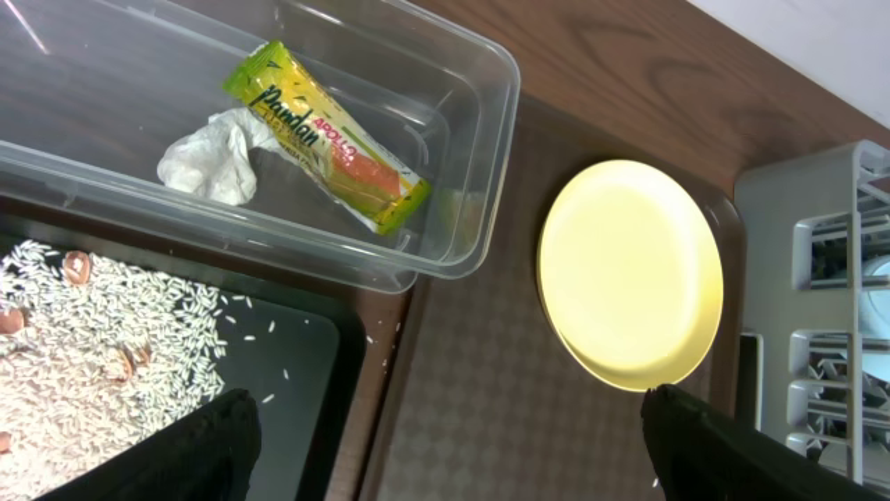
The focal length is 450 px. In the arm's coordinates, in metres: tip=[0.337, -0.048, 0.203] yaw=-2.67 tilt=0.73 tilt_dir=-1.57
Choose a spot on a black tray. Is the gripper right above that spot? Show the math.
Black tray: at (313, 347)
Going straight down, the gripper lands at: (321, 358)
Gap right in the picture ≈ -0.006 m
Gap up in the picture ≈ 0.008 m
Picture right, in the arm's axes = (cos(yaw), sin(yaw)) = (cos(-2.67), sin(-2.67)) = (-0.891, -0.454)
Picture up, in the arm's axes = (-sin(yaw), cos(yaw)) = (0.454, -0.891)
Move = gap right × picture right + gap up × picture up = -0.006 × (-0.891, -0.454) + 0.008 × (0.454, -0.891) = (0.009, -0.004) m
Goal = tip + move = (0.337, -0.048) + (0.009, -0.004) = (0.346, -0.052) m
Length of the move = √(0.009² + (-0.004)²) = 0.010 m
Lined up (within 0.02 m)? 0.010 < 0.02, so yes
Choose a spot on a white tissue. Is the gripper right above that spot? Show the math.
White tissue: at (205, 169)
Going straight down, the gripper lands at: (321, 358)
Gap right in the picture ≈ -0.074 m
Gap up in the picture ≈ 0.104 m
Picture right, in the arm's axes = (cos(yaw), sin(yaw)) = (cos(-2.67), sin(-2.67)) = (-0.891, -0.454)
Picture up, in the arm's axes = (-sin(yaw), cos(yaw)) = (0.454, -0.891)
Move = gap right × picture right + gap up × picture up = -0.074 × (-0.891, -0.454) + 0.104 × (0.454, -0.891) = (0.113, -0.059) m
Goal = tip + move = (0.337, -0.048) + (0.113, -0.059) = (0.450, -0.107) m
Length of the move = √(0.113² + (-0.059)²) = 0.127 m
Lined up (within 0.02 m)? 0.127 ≥ 0.02, so no
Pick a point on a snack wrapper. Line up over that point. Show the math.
Snack wrapper: at (356, 171)
Going straight down, the gripper lands at: (321, 358)
Gap right in the picture ≈ 0.012 m
Gap up in the picture ≈ 0.121 m
Picture right, in the arm's axes = (cos(yaw), sin(yaw)) = (cos(-2.67), sin(-2.67)) = (-0.891, -0.454)
Picture up, in the arm's axes = (-sin(yaw), cos(yaw)) = (0.454, -0.891)
Move = gap right × picture right + gap up × picture up = 0.012 × (-0.891, -0.454) + 0.121 × (0.454, -0.891) = (0.044, -0.113) m
Goal = tip + move = (0.337, -0.048) + (0.044, -0.113) = (0.381, -0.161) m
Length of the move = √(0.044² + (-0.113)²) = 0.121 m
Already lined up (within 0.02 m)? 0.121 ≥ 0.02, so no
